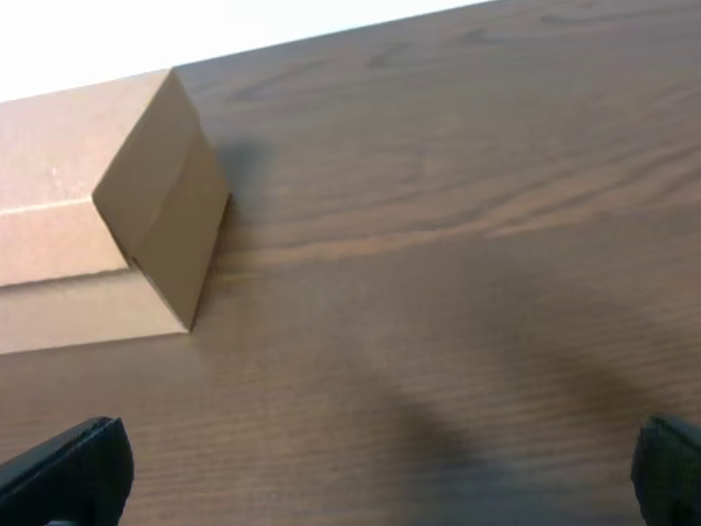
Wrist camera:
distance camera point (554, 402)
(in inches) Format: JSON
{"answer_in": 9.3}
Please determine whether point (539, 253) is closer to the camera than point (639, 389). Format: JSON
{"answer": false}
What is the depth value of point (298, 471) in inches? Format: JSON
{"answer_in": 9.5}
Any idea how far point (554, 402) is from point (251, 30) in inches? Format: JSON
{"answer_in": 20.0}
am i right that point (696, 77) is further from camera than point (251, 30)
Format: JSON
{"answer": false}
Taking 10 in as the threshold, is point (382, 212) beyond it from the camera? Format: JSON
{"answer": true}
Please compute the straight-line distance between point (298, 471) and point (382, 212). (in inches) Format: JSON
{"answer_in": 6.9}
